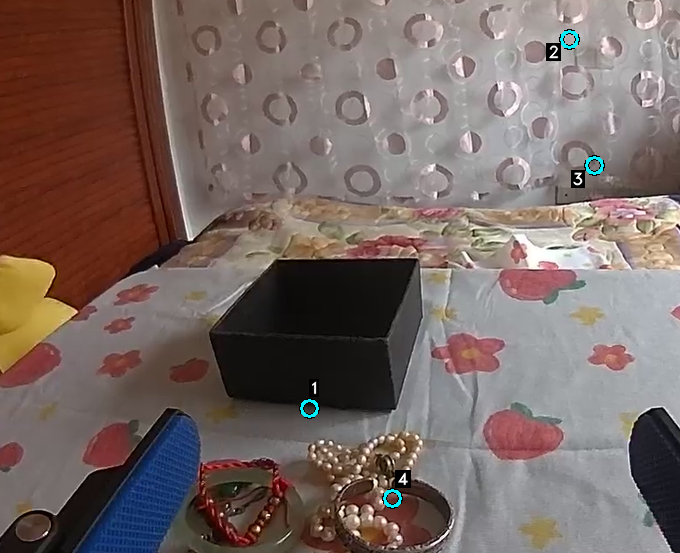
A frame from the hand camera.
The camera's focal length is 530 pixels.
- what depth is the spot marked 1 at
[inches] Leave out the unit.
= 14.3
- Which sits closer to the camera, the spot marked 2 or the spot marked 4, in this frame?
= spot marked 4
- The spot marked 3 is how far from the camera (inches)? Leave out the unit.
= 79.6
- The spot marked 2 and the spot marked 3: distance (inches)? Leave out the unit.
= 21.7
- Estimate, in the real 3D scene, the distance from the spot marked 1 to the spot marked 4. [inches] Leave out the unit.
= 4.1
